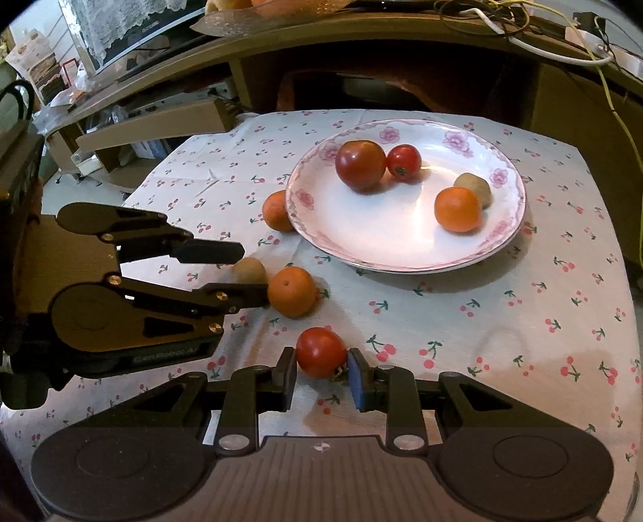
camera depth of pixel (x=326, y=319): 192 millimetres
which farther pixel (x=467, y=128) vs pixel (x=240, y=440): pixel (x=467, y=128)
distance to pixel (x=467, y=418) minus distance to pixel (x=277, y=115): -313 millimetres
